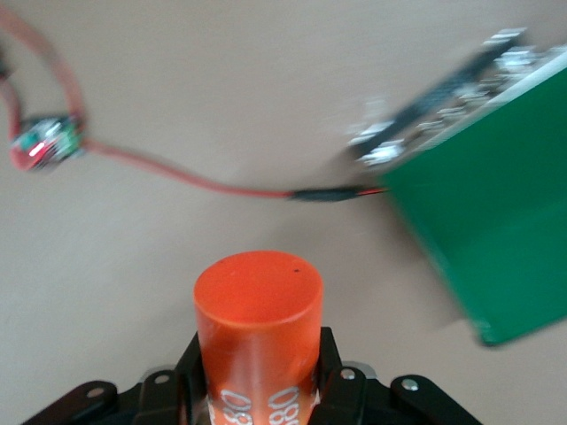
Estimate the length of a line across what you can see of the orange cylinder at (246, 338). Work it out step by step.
True size ≈ 4.1 cm
Endpoints: (198, 338), (319, 338)
Apparent size = 319 − 198 = 121 px
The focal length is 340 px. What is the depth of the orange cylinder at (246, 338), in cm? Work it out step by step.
Distance = focal length × true size / apparent size = 340 × 4.1 / 121 = 11.5 cm
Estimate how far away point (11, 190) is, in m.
0.331
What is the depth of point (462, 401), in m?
0.334
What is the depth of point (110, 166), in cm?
31.0
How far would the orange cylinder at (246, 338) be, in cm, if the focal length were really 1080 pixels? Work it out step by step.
Distance = focal length × true size / apparent size = 1080 × 4.1 / 121 = 36.6 cm
